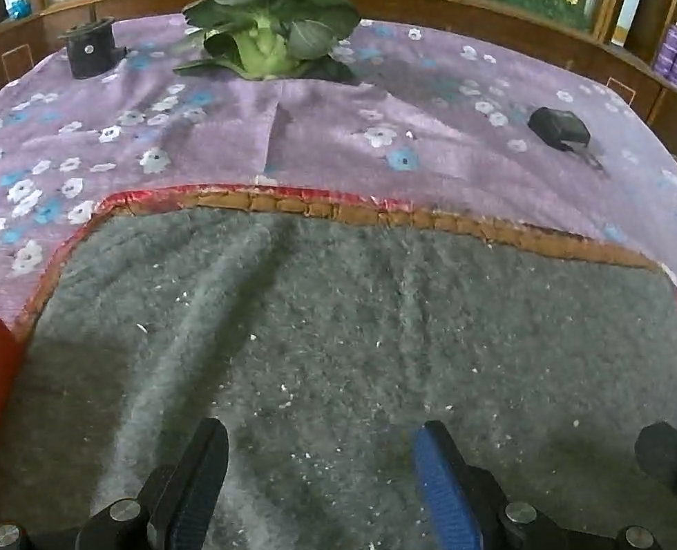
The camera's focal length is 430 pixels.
the point at [577, 492] observed depth:
14.1 centimeters
depth of the point at [230, 66]:
35.8 centimeters
measured distance the point at [231, 435] to the point at [330, 303]:
7.4 centimeters
the point at [568, 540] vs the point at [109, 457] farther:
The point at [109, 457]
estimated depth of the point at [221, 542]:
11.8 centimeters
